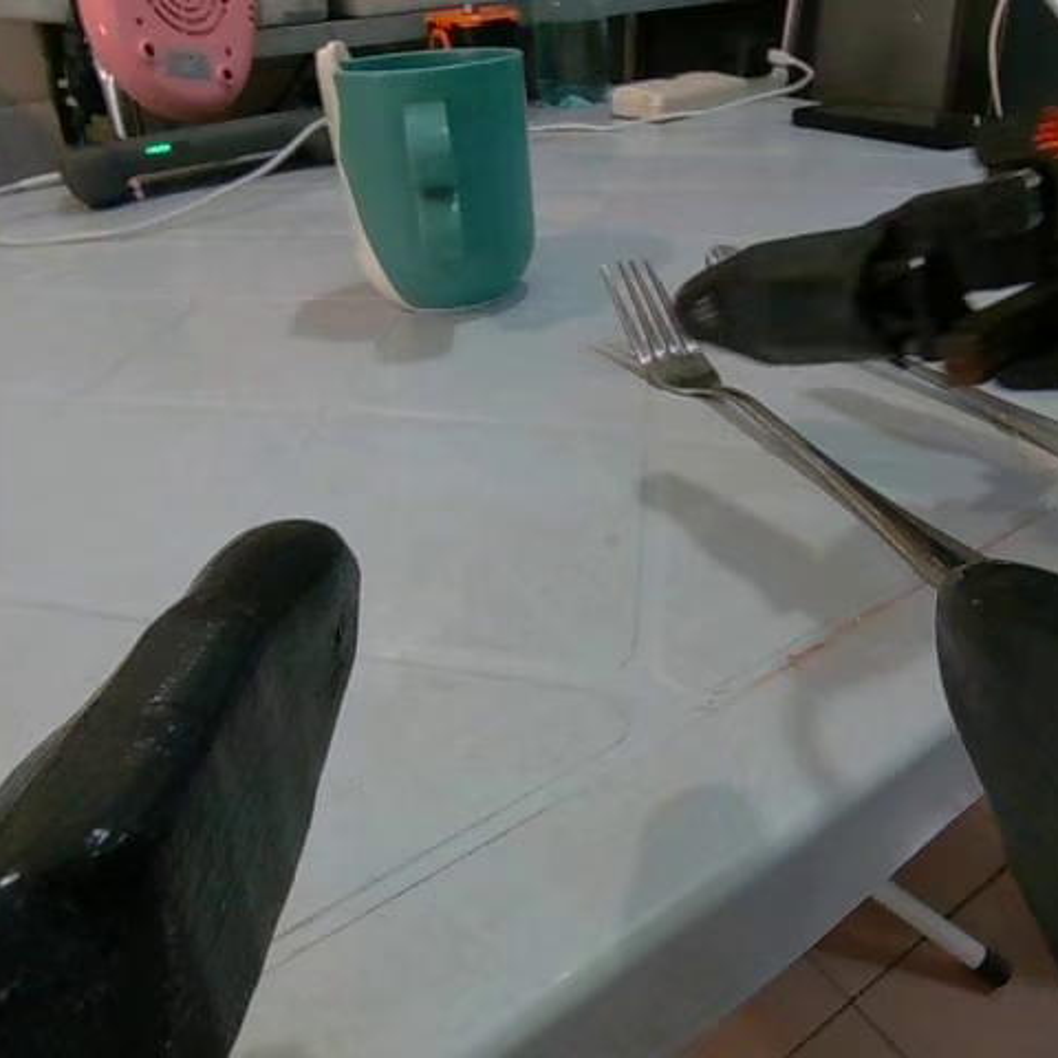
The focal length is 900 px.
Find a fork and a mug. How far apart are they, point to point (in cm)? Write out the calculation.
Fork: at (673, 362), depth ≈ 30.7 cm
Mug: at (428, 126), depth ≈ 31.3 cm
Gap across the image ≈ 12.0 cm
Depth gap = 31.3 − 30.7 = 0.6 cm
Total distance = √(gap across the image² + depth gap²) = √(12.0² + 0.6²) = 12.0 cm
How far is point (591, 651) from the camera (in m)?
0.200
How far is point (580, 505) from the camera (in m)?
0.249
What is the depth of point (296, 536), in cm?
9.1
